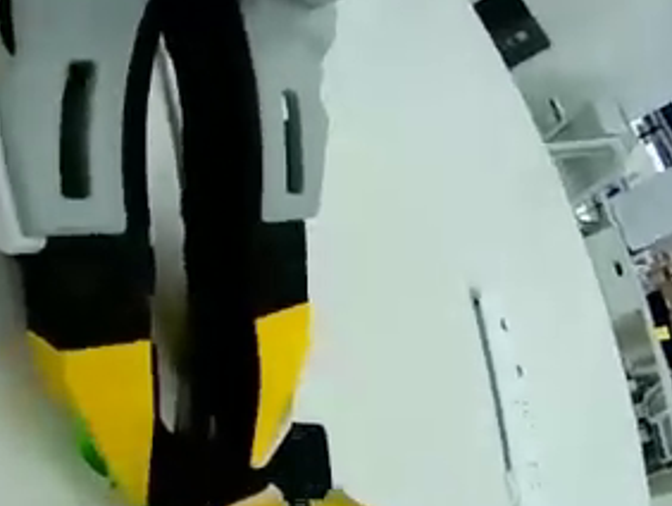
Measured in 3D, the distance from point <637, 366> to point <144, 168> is 2.625 m.
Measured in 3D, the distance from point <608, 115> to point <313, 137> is 2.378 m.
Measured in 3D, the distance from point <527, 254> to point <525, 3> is 2.422 m.
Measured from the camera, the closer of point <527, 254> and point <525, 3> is point <527, 254>.
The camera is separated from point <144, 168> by 0.095 m.
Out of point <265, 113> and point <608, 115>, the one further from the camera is point <608, 115>.
